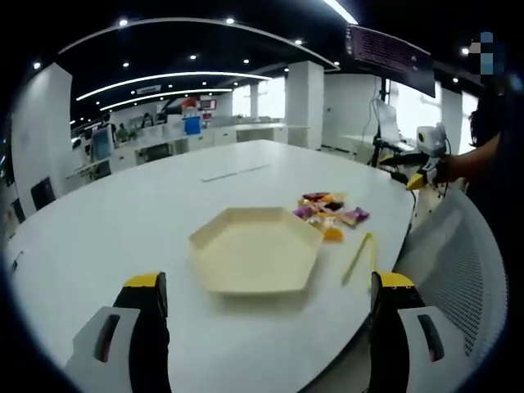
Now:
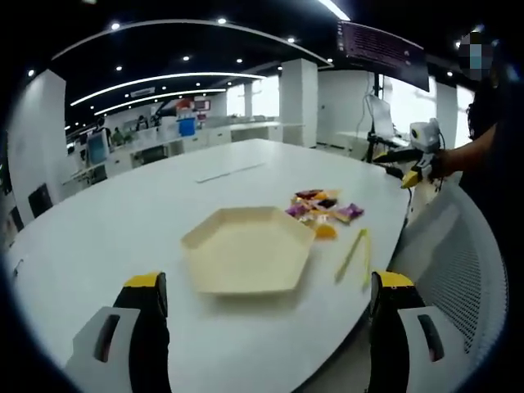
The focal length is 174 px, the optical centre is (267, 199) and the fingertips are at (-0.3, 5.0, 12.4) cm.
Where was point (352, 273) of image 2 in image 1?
[358, 275]
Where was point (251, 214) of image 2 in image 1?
[259, 214]
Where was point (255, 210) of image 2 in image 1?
[262, 210]
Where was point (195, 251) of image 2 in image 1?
[201, 250]
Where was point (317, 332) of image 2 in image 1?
[323, 333]
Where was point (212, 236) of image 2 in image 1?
[219, 235]
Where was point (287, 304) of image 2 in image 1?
[294, 304]
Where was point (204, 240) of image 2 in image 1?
[210, 239]
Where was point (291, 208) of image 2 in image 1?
[299, 209]
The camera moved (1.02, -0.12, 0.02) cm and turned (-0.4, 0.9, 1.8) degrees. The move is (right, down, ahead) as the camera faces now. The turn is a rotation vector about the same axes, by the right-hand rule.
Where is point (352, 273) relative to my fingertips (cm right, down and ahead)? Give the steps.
Same point in image 1: (358, 275)
Lens distortion: too large to triangulate
Depth ≈ 23.2 cm
Right of the camera ≈ 13.3 cm
Down from the camera ≈ 11.6 cm
Offset = (right, down, depth) - fingertips = (13.3, 11.6, 23.2) - (-0.3, 5.0, 12.4) = (13.6, 6.6, 10.8) cm
If I closed now, would that point be between the fingertips? no
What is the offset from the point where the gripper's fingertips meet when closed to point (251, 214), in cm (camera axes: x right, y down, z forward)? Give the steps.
Same point in image 1: (259, 214)
Lens distortion: small
With the camera's turn undone = (259, 214) rotated by (0.4, -0.9, -1.8) degrees = (257, 213)
Disparity in x = 257 - 251 = 6 px, too small to triangulate
Depth ≈ 35.4 cm
Right of the camera = (x - centre x) × depth / focal length = (251 - 267) × 35.4 / 174 = -3.3 cm
Down from the camera = (y - centre y) × depth / focal length = (214 - 199) × 35.4 / 174 = 3.1 cm
Offset = (right, down, depth) - fingertips = (-3.3, 3.1, 35.4) - (-0.3, 5.0, 12.4) = (-3.0, -1.9, 23.0) cm
If I closed now, would that point be between the fingertips? no
